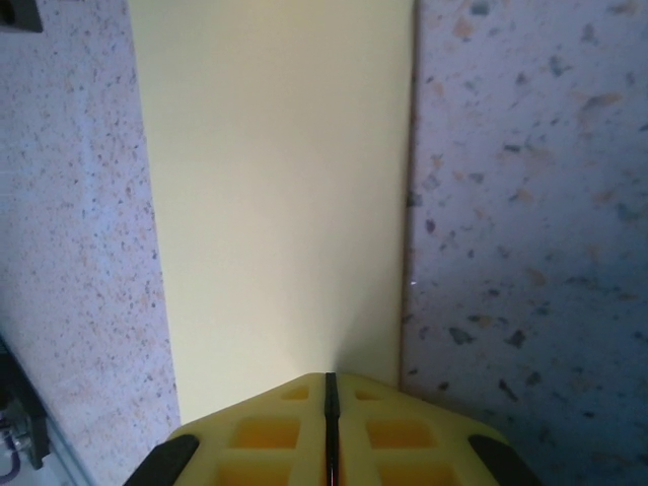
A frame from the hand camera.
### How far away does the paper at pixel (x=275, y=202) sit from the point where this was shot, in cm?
Maybe 9.6 cm.

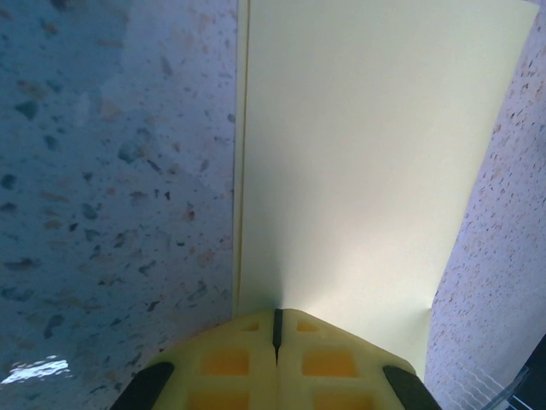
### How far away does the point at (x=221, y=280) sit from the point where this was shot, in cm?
Maybe 7.6 cm.

